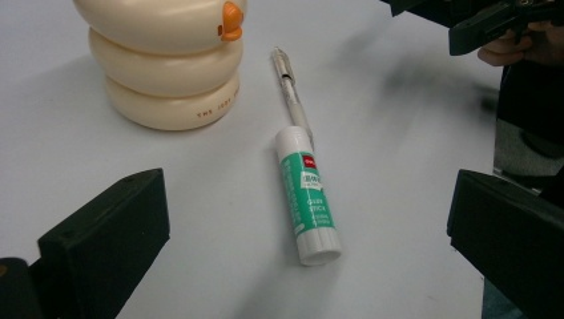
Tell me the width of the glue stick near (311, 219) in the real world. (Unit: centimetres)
Roughly 2.4 cm
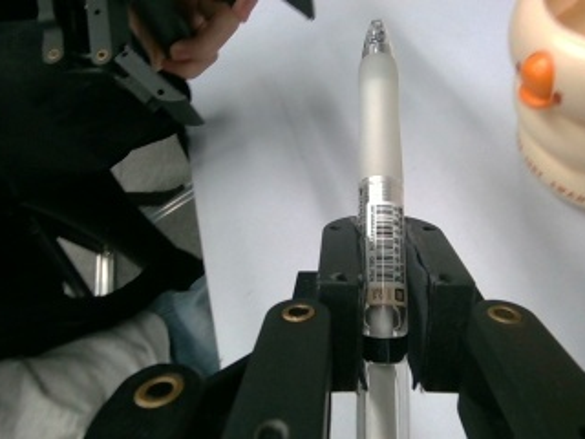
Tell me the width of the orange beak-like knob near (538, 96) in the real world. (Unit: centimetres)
Roughly 1.2 cm
